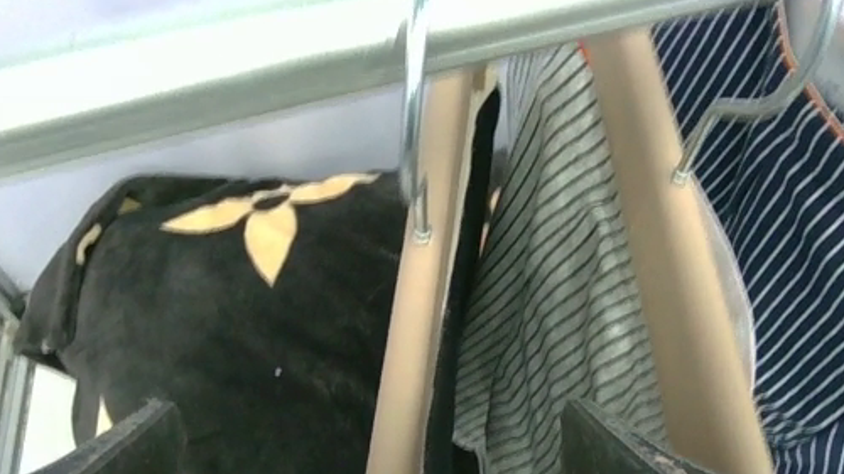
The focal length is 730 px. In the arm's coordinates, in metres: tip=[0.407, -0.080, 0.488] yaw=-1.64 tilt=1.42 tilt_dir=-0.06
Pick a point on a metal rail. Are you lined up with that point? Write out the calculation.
Metal rail: at (159, 75)
Going straight down, the gripper lands at: (376, 450)
Offset right in the image ≈ -0.029 m
Offset up in the image ≈ 0.031 m
Image right, in the arm's axes = (cos(yaw), sin(yaw)) = (cos(-1.64), sin(-1.64)) = (-0.069, -0.998)
Image up, in the arm's axes = (-sin(yaw), cos(yaw)) = (0.998, -0.069)
Move = offset right × image right + offset up × image up = -0.029 × (-0.069, -0.998) + 0.031 × (0.998, -0.069) = (0.033, 0.027) m
New position = tip + move = (0.407, -0.080) + (0.033, 0.027) = (0.440, -0.053) m
Distance to move = √(0.033² + 0.027²) = 0.043 m
Lined up (within 0.02 m)? 0.043 ≥ 0.02, so no
